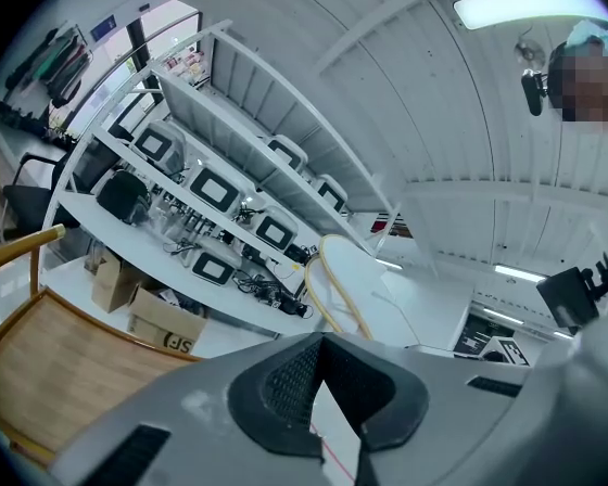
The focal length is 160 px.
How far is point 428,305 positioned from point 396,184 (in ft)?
12.197

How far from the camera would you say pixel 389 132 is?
5.510 ft

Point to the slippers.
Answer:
(350, 280)

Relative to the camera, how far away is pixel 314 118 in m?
0.913

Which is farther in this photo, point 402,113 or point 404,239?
point 404,239

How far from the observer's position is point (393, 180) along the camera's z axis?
204.0cm

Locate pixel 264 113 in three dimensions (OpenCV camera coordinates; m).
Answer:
(-0.336, -1.043, 1.140)

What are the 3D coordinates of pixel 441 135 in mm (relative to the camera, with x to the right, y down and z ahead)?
(1429, -1202, 1247)

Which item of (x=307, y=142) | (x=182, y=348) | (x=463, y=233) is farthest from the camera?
(x=463, y=233)

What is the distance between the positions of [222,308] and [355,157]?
4.201ft

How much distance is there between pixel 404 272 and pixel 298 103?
17.686ft

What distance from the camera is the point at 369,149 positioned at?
1850 mm

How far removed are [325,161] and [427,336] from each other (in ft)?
15.750

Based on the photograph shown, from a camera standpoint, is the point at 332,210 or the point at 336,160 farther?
the point at 336,160

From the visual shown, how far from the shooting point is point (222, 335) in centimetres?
120.5

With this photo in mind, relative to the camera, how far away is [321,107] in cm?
164.2

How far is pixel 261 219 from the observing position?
1037 millimetres

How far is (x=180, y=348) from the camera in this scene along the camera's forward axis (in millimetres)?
752
